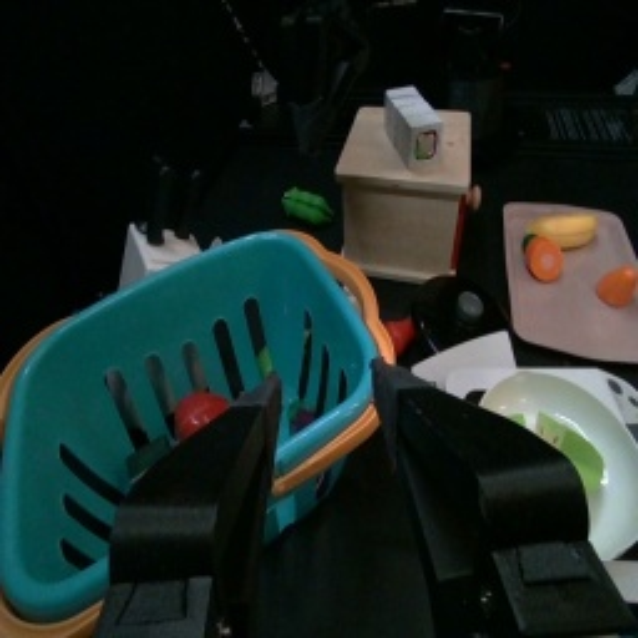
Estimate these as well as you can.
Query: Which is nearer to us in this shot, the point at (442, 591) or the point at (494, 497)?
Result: The point at (494, 497)
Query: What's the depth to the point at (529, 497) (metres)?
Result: About 0.072 m
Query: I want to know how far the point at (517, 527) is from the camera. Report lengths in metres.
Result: About 0.071 m
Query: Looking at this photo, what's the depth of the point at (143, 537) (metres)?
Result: About 0.069 m
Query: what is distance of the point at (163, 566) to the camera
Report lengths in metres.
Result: About 0.069 m
